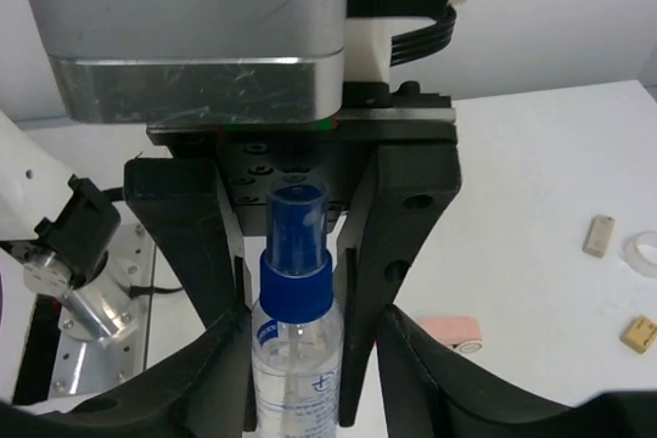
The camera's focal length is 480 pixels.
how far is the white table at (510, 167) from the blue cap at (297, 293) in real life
53.8 cm.
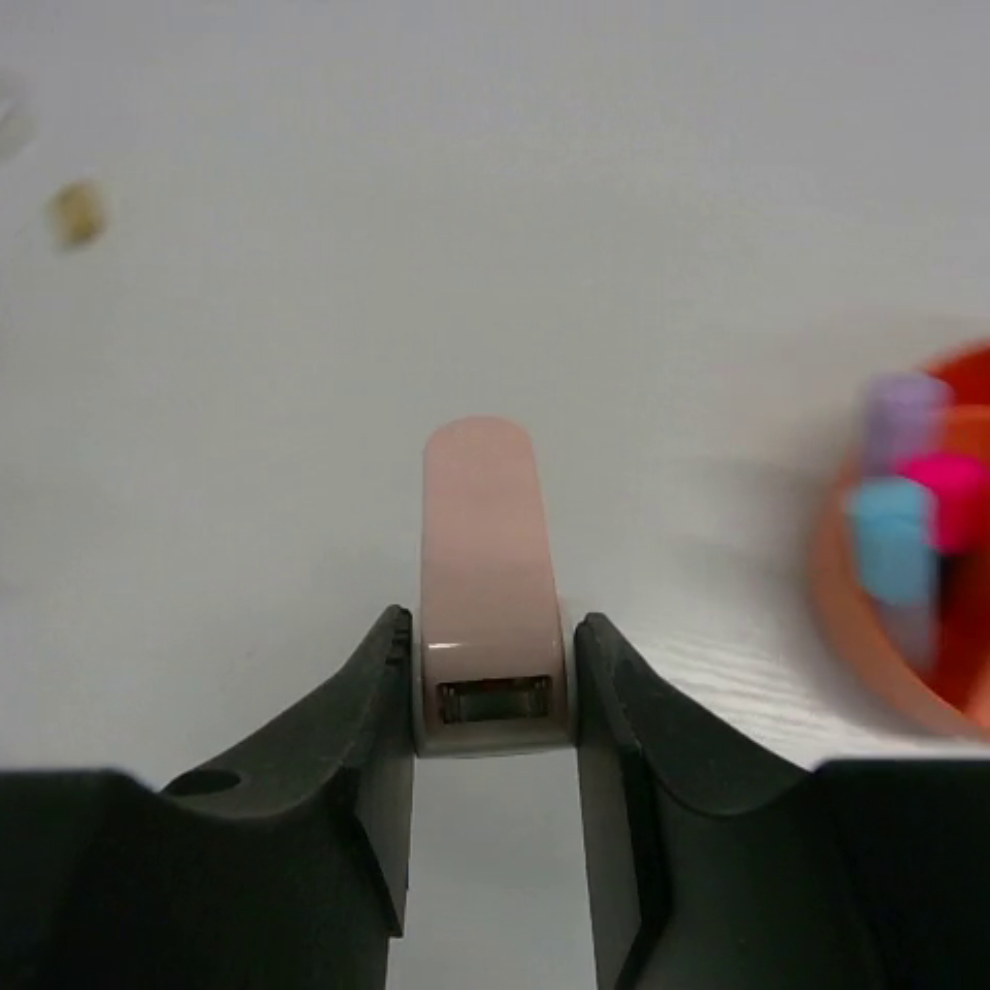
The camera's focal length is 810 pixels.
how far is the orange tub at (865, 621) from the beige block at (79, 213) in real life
48.0 cm.
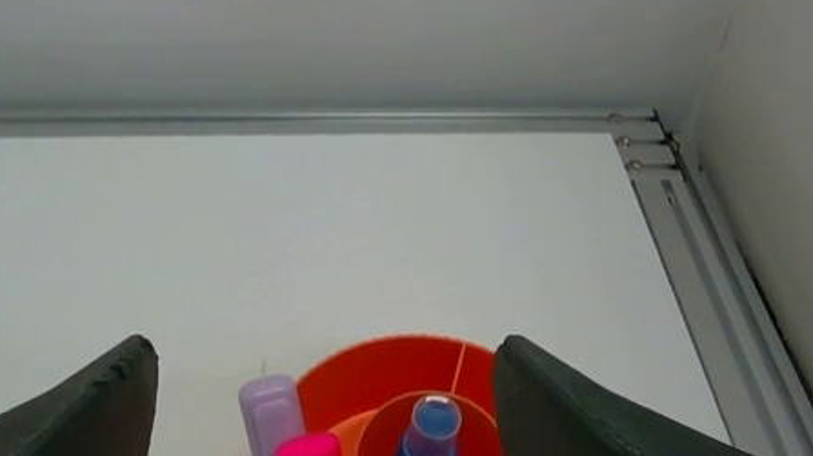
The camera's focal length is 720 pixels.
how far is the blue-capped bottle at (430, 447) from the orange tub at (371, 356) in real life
9.6 cm.
